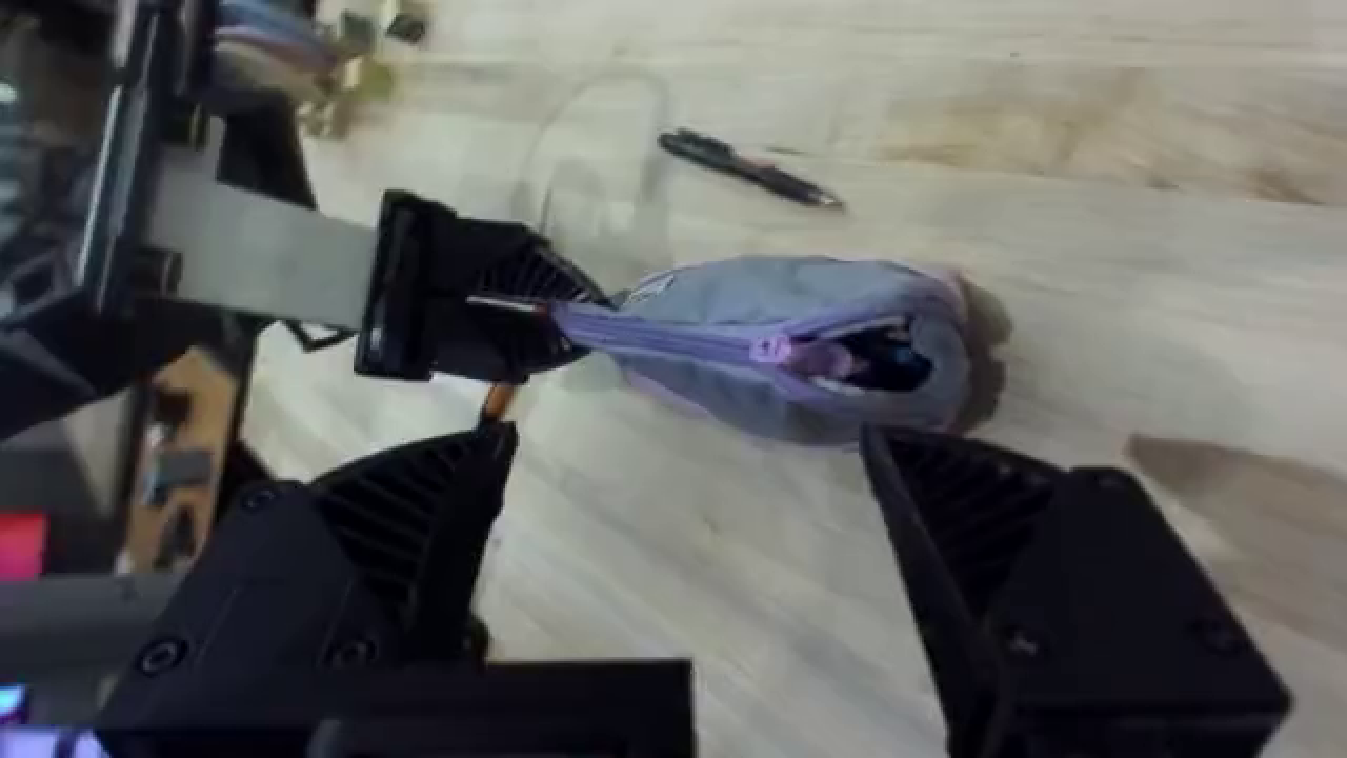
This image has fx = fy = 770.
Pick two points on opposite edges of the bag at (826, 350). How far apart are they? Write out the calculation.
Real size ≈ 16.4 cm
Edge pixels: (598, 350), (964, 350)
Apparent size = 964 - 598 = 366 px
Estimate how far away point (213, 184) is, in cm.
34.3
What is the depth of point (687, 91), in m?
0.481
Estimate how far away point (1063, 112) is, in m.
0.320
